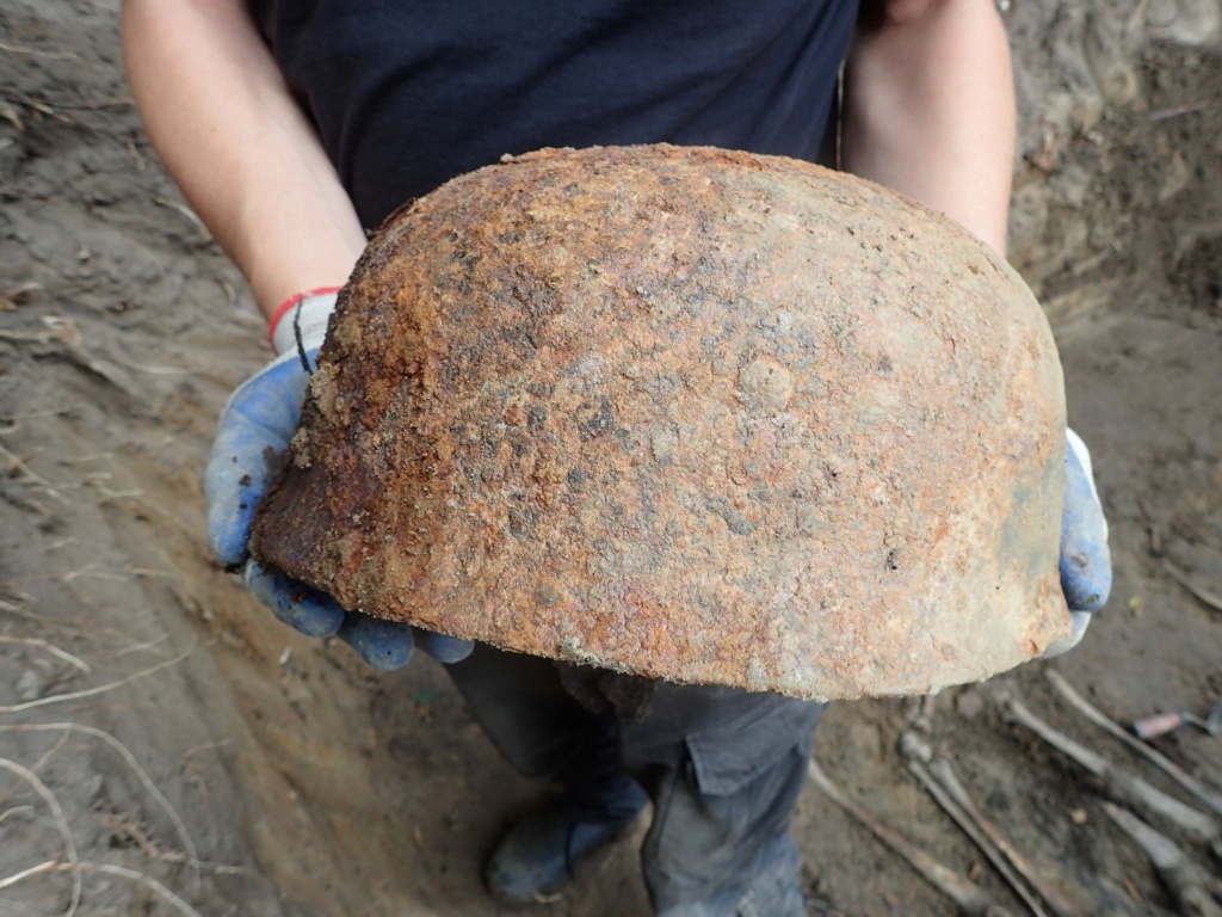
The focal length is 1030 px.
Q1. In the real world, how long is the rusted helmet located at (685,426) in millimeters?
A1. It's 219 mm long.

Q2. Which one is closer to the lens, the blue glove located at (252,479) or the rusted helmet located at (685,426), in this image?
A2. The rusted helmet, it seems.

